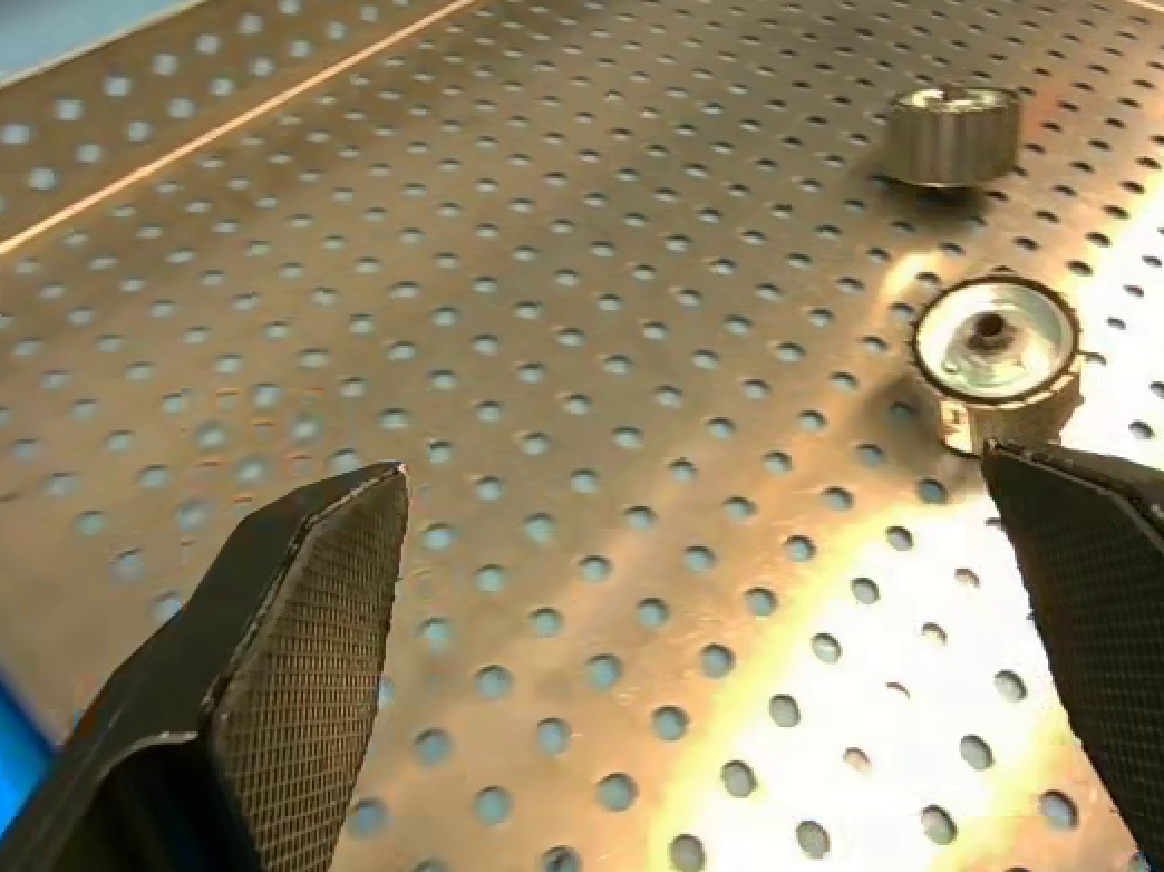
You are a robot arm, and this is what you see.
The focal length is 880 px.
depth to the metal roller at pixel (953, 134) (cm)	25
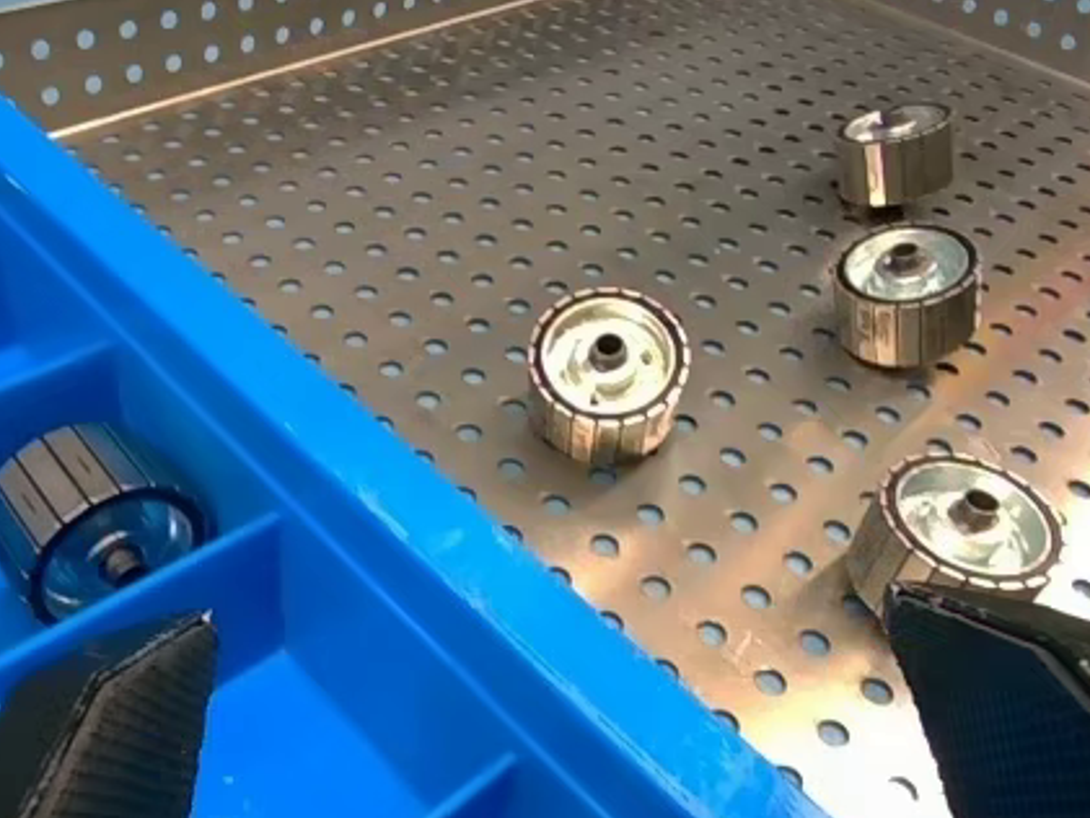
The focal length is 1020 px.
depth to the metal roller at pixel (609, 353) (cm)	25
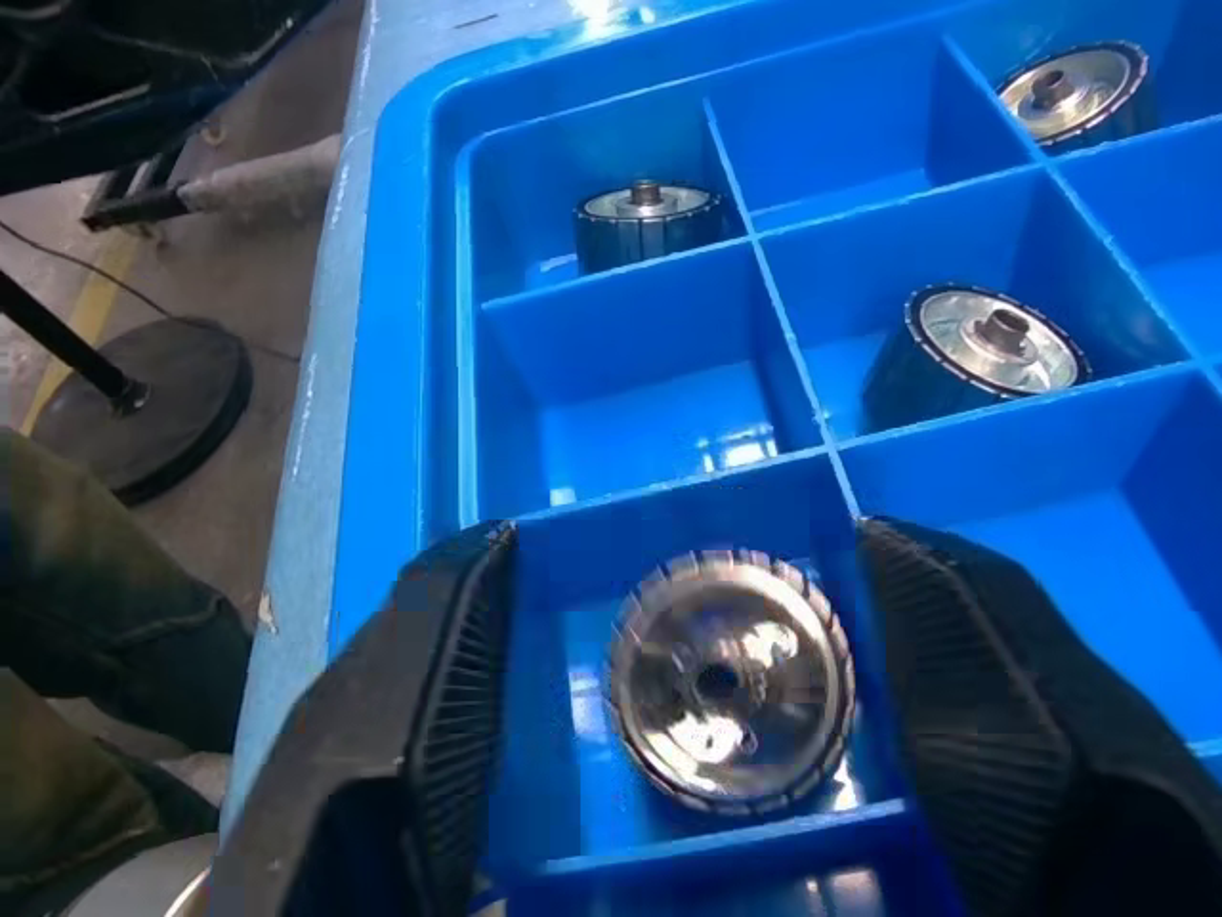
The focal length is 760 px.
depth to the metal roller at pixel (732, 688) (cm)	11
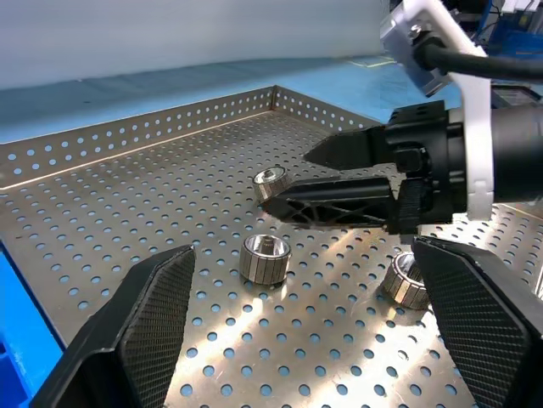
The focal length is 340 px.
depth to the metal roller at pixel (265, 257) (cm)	23
